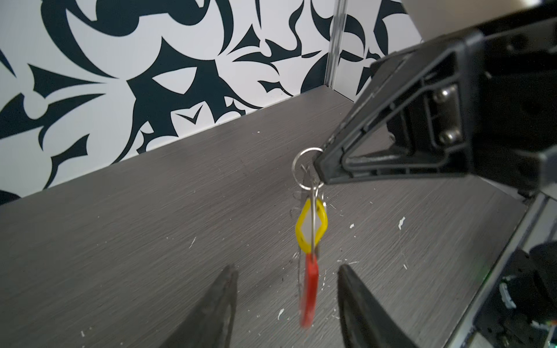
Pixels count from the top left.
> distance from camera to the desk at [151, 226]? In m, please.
I'd say 0.423m.
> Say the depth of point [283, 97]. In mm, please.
I'd say 808mm.
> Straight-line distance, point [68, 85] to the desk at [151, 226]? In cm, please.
Roughly 35.0cm.
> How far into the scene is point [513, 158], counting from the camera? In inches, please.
Point [513, 158] sits about 3.4in away.
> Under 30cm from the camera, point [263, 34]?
No
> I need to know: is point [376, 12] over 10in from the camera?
Yes
